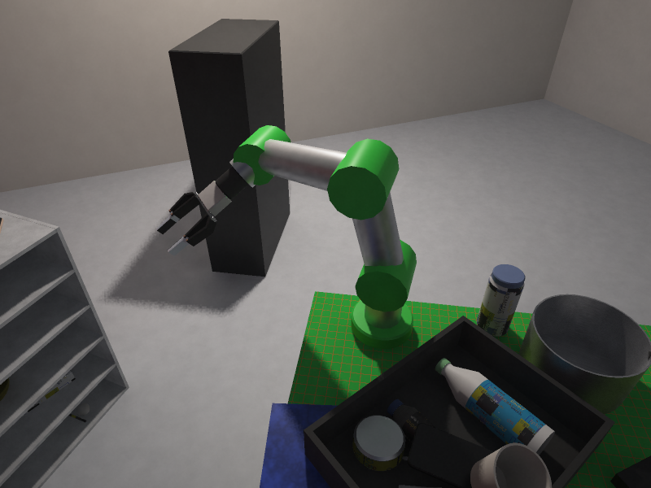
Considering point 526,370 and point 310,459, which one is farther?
point 526,370

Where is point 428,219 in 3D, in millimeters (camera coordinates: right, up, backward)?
(604, 146, -2631)

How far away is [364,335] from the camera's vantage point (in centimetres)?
92.8

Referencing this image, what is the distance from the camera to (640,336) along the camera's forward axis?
828 millimetres

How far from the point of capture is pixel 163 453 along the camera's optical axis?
4.945 feet

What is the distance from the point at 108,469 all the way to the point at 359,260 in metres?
1.39

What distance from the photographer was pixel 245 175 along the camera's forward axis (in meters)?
1.01

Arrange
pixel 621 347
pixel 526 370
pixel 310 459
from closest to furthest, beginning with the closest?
pixel 310 459 → pixel 526 370 → pixel 621 347

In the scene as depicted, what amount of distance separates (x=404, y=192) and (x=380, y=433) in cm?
227.1

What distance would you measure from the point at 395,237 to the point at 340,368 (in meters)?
0.29

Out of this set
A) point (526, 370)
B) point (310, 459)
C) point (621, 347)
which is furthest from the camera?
point (621, 347)

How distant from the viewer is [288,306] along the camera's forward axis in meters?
2.06

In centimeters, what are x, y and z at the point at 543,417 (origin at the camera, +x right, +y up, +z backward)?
(39.1, -31.2, -80.6)

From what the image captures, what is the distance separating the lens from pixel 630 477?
699 millimetres

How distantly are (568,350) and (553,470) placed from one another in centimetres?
28.0

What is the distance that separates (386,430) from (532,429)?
231 mm

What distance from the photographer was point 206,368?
1.78 m

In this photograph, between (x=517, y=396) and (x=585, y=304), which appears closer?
(x=517, y=396)

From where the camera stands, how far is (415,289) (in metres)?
2.15

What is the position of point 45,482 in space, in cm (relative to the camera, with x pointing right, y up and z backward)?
(-89.2, -76.2, -143.1)

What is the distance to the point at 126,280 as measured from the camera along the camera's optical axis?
2203 mm

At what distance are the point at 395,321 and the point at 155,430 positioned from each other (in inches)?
43.21
